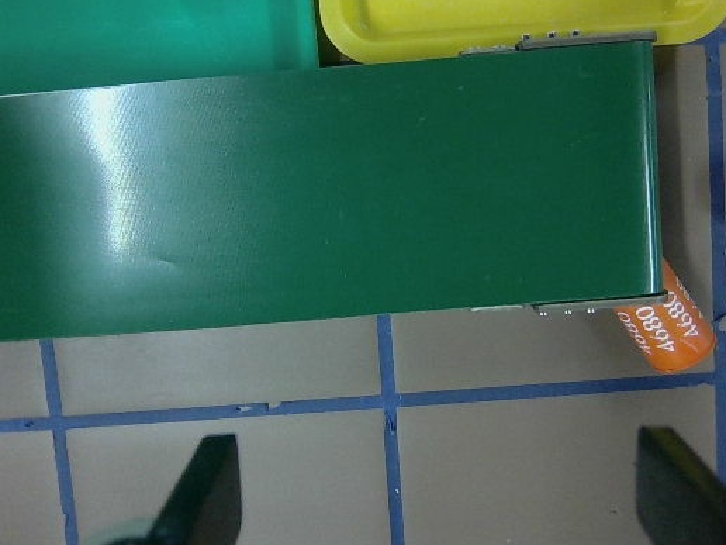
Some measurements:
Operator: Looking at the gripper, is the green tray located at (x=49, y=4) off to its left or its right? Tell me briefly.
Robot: Going by the photo, left.
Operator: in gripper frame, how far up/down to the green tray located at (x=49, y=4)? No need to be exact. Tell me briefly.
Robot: It's 17 cm up.
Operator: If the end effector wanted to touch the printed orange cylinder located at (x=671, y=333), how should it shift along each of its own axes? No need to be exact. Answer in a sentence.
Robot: Move the gripper 17 cm right, 5 cm down and 25 cm forward.
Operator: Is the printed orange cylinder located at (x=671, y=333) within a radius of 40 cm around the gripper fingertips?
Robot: Yes.
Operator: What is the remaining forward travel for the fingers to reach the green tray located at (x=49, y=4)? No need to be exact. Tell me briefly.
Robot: Roughly 31 cm ahead of the tips.
